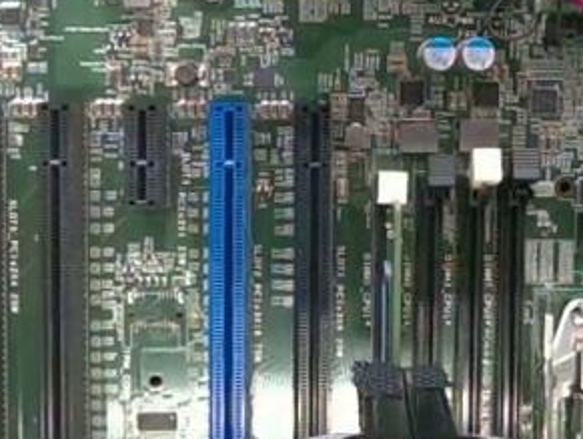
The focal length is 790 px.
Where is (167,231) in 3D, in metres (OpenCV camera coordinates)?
(-0.031, 0.003, 0.202)

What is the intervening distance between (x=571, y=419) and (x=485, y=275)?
4.3cm

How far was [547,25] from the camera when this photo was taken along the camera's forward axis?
18.8 cm

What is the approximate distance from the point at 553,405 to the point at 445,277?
4.3 cm

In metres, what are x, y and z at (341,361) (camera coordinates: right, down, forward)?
(0.013, 0.036, 0.203)

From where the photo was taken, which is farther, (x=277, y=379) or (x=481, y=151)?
(x=277, y=379)

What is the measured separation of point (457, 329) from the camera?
19.9 centimetres

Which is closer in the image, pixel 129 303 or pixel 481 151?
pixel 481 151

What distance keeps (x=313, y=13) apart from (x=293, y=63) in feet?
0.044

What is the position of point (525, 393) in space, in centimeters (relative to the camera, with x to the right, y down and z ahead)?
(6.0, 4.4, 20.0)

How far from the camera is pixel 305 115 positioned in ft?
0.618

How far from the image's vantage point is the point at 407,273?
0.199m

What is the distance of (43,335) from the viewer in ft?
0.665

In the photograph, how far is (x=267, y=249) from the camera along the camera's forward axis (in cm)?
20.1

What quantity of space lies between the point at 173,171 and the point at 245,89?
2.7cm

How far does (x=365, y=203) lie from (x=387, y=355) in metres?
0.038

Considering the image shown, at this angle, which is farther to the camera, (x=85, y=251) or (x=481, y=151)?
(x=85, y=251)

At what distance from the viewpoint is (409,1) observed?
0.191 meters

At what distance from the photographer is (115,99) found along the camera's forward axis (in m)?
0.199

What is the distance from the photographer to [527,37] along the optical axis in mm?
190
